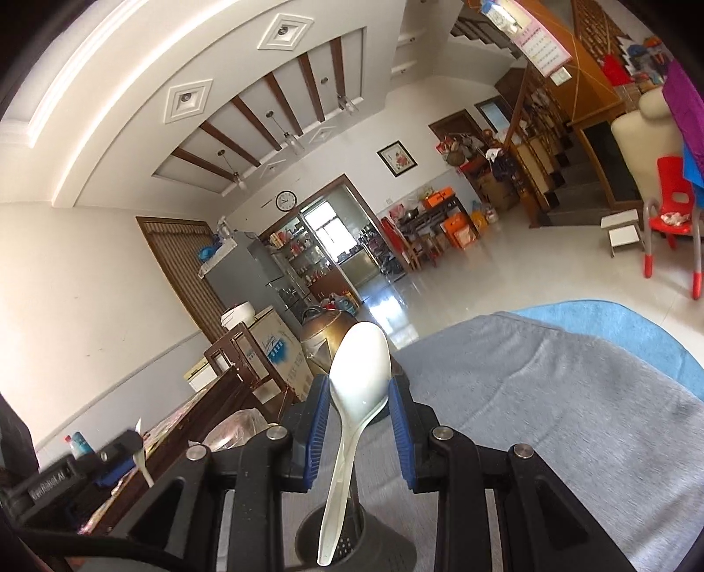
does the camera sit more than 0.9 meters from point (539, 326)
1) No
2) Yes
1) No

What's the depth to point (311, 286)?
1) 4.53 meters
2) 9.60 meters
1) 4.53 meters

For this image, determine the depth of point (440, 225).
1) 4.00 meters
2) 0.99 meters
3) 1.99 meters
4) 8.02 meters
1) 4.00 meters

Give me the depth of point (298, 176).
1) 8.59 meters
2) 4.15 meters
2) 4.15 meters

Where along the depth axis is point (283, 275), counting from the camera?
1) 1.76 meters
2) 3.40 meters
2) 3.40 meters

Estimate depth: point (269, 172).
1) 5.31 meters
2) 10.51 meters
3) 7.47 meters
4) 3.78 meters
4) 3.78 meters

